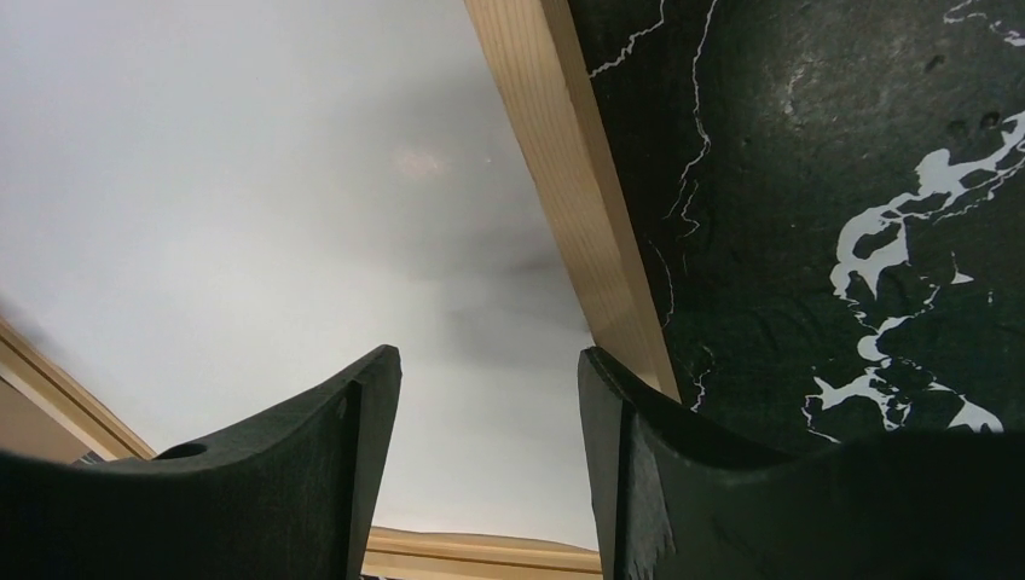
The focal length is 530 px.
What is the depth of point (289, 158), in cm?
16.0
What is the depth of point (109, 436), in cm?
30.7
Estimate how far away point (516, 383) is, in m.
0.197
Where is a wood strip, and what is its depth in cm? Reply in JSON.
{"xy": [525, 27], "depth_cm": 10.6}
